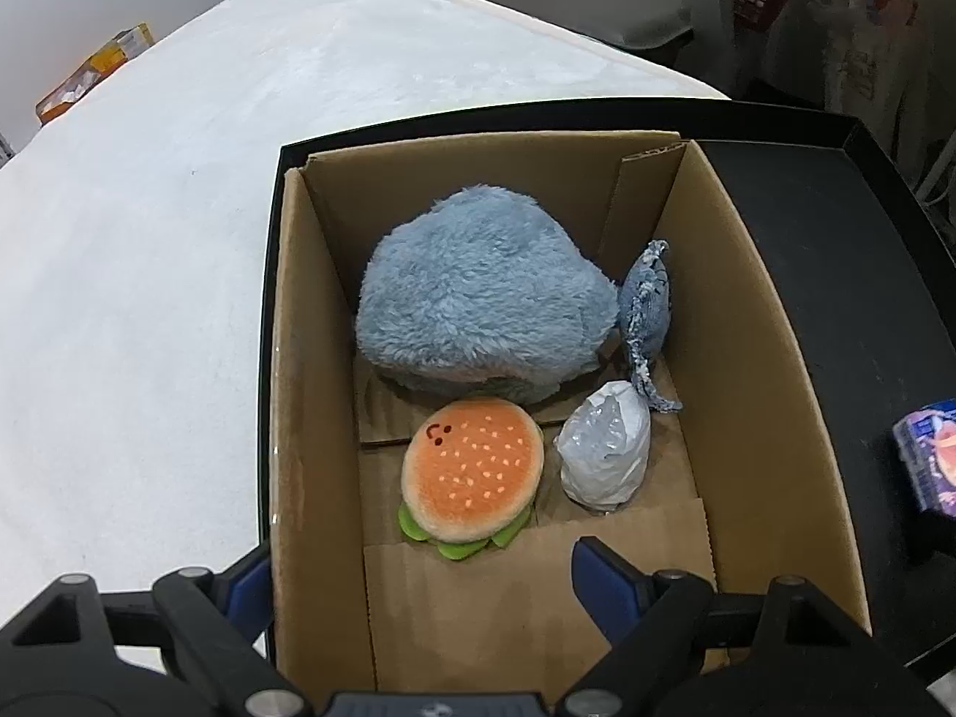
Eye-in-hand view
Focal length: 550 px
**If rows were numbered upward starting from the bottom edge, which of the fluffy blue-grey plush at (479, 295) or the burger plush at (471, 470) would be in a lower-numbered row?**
the burger plush

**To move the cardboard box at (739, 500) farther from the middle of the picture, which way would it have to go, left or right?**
right

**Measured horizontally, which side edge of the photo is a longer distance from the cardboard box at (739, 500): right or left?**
left

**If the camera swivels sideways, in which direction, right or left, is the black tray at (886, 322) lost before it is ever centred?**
left

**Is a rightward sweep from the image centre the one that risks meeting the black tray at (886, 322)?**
yes

